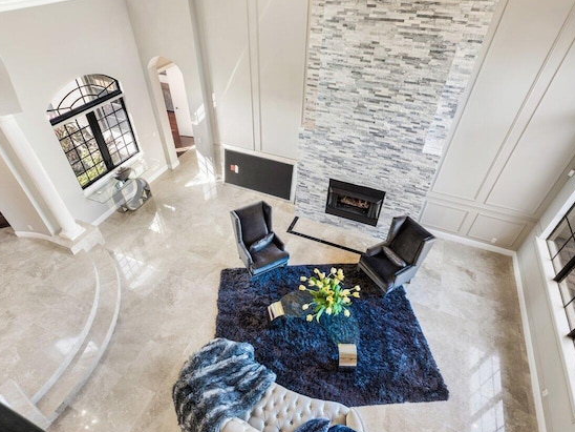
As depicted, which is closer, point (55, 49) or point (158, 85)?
point (55, 49)

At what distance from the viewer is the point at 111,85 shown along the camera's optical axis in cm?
624

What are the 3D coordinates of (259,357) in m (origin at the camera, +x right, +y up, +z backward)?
(-0.38, -1.89, -4.37)

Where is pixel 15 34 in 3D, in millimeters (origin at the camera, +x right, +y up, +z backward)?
(-3781, 2519, -4396)

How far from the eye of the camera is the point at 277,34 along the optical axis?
541 cm

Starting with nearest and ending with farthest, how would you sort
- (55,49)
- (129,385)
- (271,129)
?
(129,385), (55,49), (271,129)

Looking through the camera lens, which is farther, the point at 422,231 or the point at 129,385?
the point at 422,231

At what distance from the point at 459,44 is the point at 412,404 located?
178 inches

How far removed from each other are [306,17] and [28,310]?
5.95 metres

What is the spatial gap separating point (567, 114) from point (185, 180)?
6921mm

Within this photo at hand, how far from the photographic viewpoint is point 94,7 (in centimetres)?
534

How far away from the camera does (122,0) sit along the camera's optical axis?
5791mm

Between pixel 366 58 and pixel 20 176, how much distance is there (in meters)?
5.37

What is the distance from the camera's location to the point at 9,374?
384 centimetres

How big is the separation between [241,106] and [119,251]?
360cm

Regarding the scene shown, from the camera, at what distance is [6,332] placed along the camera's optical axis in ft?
13.8

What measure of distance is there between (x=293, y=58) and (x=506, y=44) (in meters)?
3.04

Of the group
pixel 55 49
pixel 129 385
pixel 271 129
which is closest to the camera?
pixel 129 385

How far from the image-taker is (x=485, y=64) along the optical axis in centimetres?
456

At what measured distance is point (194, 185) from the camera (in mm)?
7459

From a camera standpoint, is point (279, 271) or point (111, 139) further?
point (111, 139)

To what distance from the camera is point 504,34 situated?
14.1 ft

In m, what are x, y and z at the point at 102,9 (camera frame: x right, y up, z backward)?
(-3.18, 3.53, -5.48)
